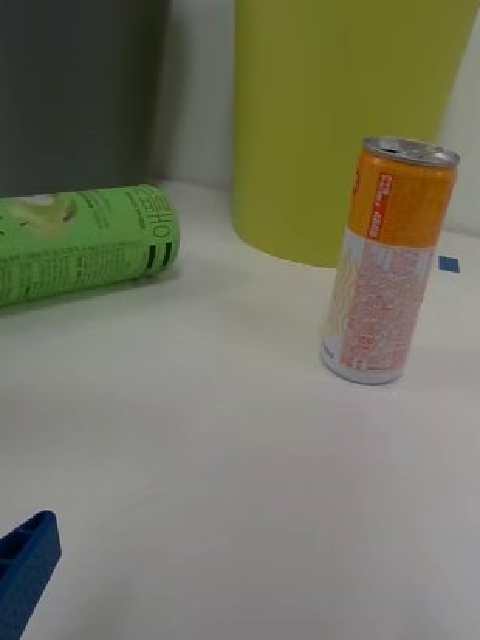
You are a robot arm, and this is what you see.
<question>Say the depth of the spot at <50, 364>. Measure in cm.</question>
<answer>34.2 cm</answer>
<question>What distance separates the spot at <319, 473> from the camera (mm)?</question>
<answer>284 mm</answer>
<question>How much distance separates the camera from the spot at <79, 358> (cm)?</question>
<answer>35.1 cm</answer>
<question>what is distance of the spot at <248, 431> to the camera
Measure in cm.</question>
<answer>30.7 cm</answer>
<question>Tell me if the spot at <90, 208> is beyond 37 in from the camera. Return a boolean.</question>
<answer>false</answer>
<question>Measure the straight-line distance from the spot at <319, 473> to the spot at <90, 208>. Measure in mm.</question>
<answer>227 mm</answer>
